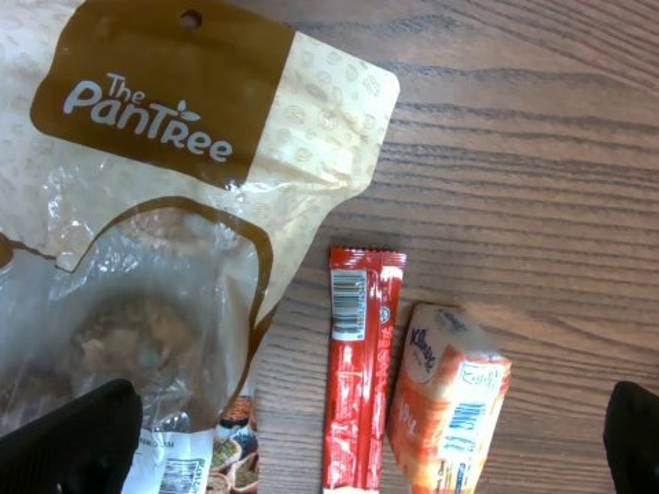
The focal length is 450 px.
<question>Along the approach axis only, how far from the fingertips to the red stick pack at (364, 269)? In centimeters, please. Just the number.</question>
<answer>10</answer>
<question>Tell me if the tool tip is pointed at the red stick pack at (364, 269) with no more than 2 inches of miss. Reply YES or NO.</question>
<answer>YES</answer>
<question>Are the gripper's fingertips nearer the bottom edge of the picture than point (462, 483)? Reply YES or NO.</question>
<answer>NO</answer>
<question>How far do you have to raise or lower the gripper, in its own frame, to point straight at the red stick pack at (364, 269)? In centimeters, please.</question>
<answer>down 2</answer>
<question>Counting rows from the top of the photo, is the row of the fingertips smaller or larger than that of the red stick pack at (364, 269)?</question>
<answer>larger</answer>
